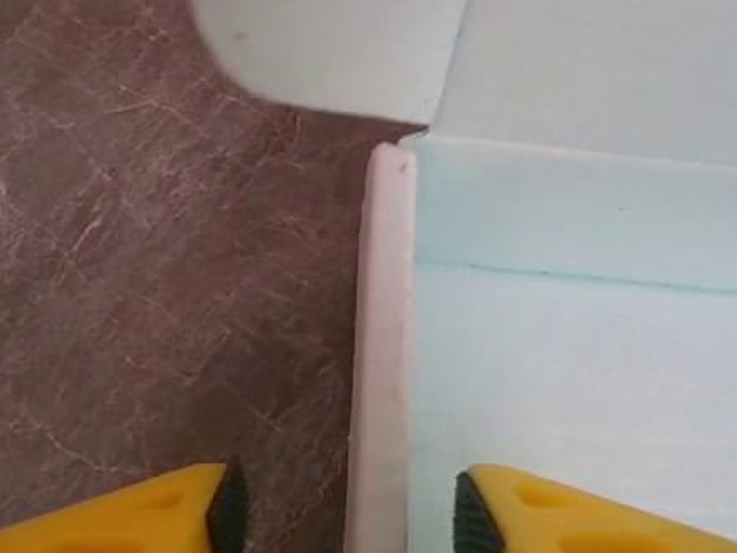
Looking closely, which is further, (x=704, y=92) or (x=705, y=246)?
(x=705, y=246)

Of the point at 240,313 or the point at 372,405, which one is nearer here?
the point at 372,405

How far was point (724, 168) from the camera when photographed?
4.11 inches

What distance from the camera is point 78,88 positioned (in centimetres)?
13.2

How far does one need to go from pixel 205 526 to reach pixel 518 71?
6.9cm

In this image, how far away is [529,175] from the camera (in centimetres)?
10.8

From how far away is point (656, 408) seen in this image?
5.44 inches

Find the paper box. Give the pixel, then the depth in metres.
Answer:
[619, 349], 0.140 metres

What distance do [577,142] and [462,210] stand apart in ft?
0.081

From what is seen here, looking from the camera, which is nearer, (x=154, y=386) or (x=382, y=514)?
(x=382, y=514)

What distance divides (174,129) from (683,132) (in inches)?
3.70

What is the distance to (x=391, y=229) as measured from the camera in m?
0.094

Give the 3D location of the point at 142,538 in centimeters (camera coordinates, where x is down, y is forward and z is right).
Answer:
(2.7, 6.9, -2.4)

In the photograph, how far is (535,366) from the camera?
13.7 cm

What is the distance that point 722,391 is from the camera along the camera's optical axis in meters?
0.140

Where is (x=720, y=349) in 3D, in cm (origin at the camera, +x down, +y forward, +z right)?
(1.5, 14.2, 7.4)

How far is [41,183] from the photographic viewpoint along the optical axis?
0.128 meters

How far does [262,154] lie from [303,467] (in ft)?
0.208
